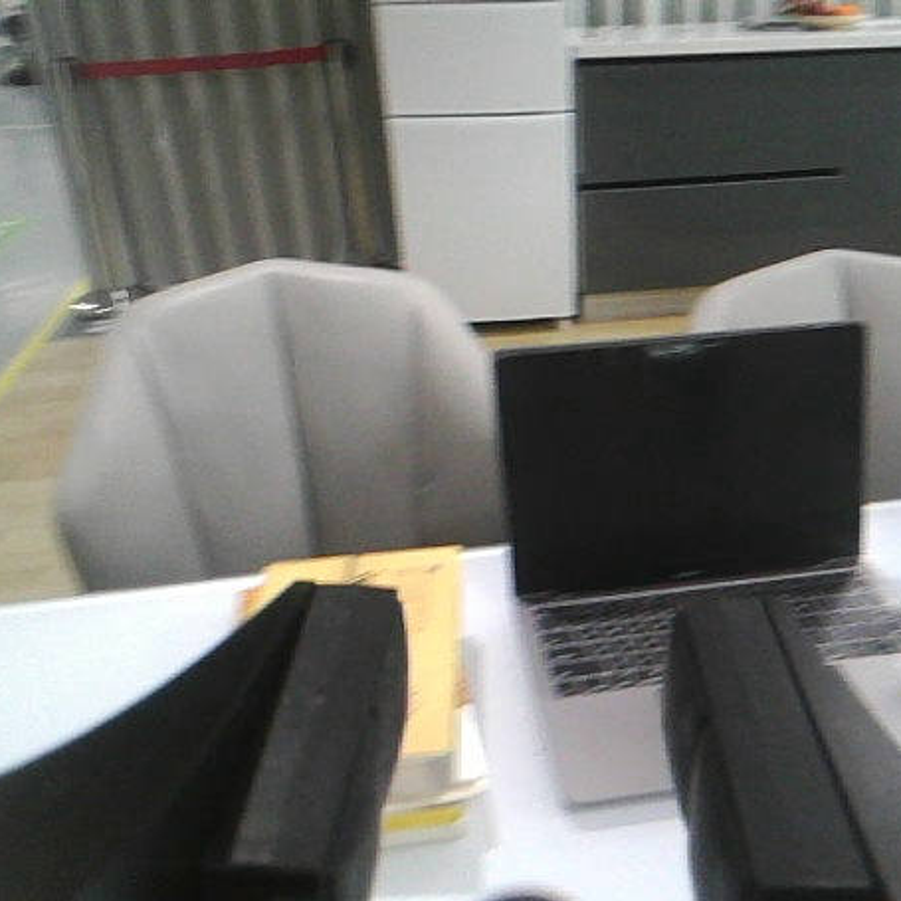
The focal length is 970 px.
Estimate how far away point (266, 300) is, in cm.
106.1
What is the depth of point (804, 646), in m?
0.10
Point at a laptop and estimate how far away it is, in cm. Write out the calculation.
Location: (682, 466)
Edge pixels: (516, 584), (859, 520)
Span in pixels = √((859 − 516)² + (584 − 520)²) = 349 px
True span ≈ 28.9 cm
Distance = focal length × true span ÷ span in pixels = 970 × 28.9 ÷ 349 = 80.3 cm
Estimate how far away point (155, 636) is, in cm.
75.6
